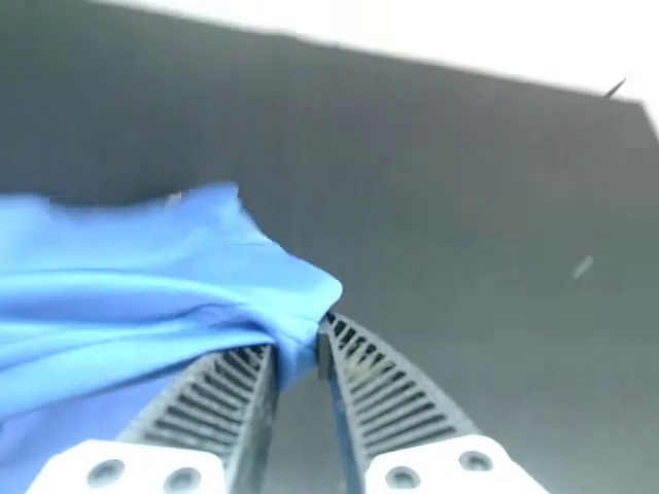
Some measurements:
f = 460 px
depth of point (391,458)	7.7 cm
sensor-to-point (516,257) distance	37.8 cm
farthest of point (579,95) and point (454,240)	point (579,95)
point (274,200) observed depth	33.5 cm
